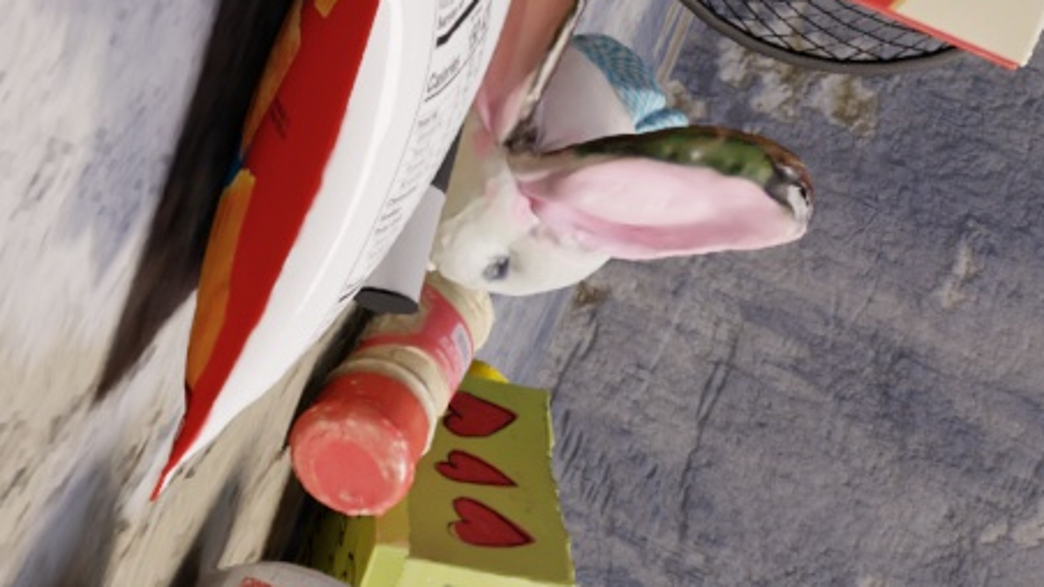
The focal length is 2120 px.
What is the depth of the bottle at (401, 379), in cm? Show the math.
Opposite edges: (442, 275), (325, 507)
Actual size ≈ 8.7 cm
Size in pixels = √((442 - 325)² + (507 - 275)²) = 260 px
Depth = focal length · actual size / size in pixels = 2120 · 8.7 / 260 = 70.9 cm
